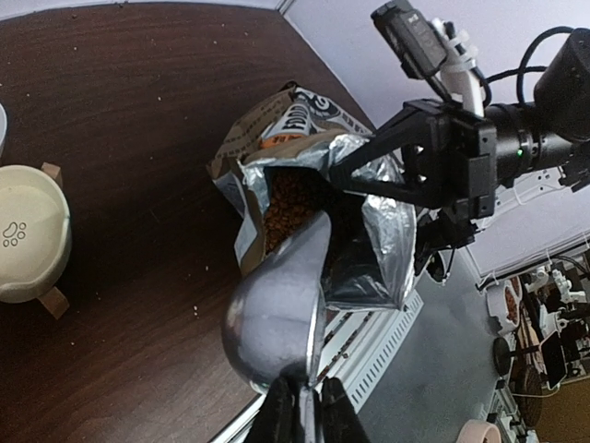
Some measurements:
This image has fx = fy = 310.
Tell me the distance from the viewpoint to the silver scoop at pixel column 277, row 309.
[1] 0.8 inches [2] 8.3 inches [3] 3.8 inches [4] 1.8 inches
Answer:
3
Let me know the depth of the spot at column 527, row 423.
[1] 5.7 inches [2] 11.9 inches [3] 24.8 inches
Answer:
3
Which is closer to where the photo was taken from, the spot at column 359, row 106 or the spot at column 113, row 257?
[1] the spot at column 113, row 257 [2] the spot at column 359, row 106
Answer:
1
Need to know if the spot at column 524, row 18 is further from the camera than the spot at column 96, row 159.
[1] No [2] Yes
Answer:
2
